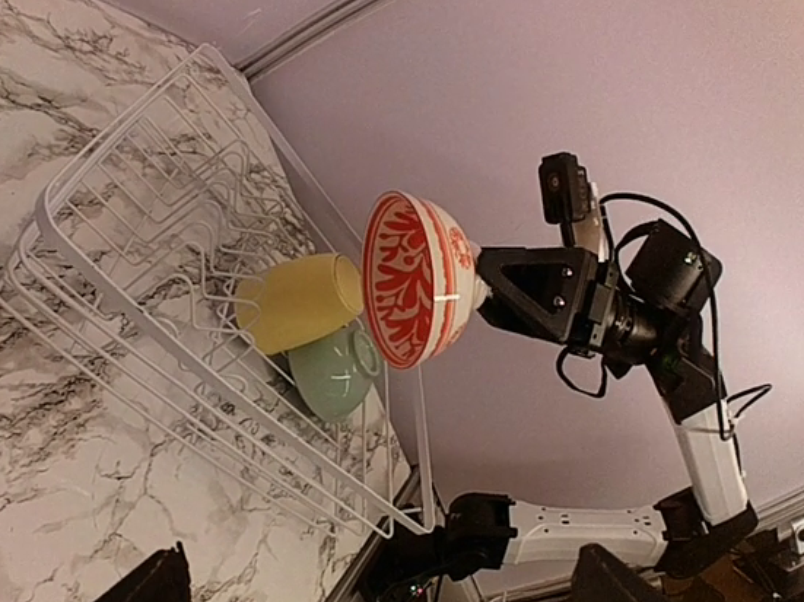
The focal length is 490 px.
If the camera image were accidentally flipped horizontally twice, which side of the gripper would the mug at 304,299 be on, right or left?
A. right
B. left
B
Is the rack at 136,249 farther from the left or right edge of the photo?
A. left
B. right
B
